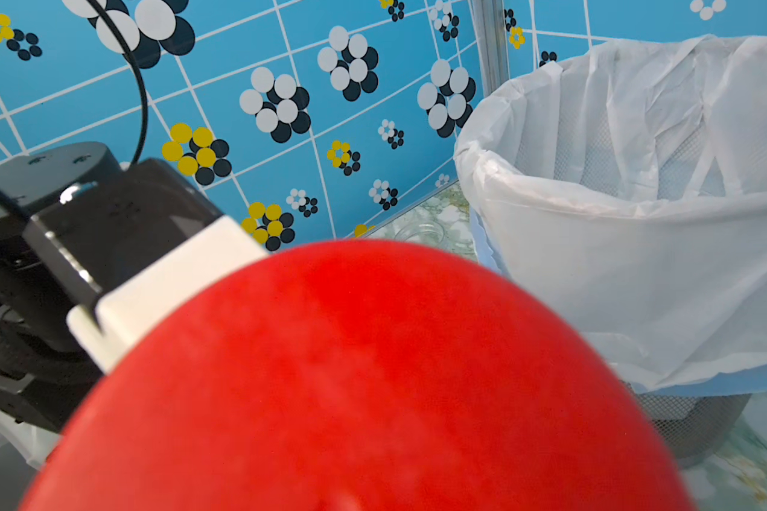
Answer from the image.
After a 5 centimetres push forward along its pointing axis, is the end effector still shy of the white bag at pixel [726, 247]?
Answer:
yes
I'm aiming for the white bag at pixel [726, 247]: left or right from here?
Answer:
Easy: right.
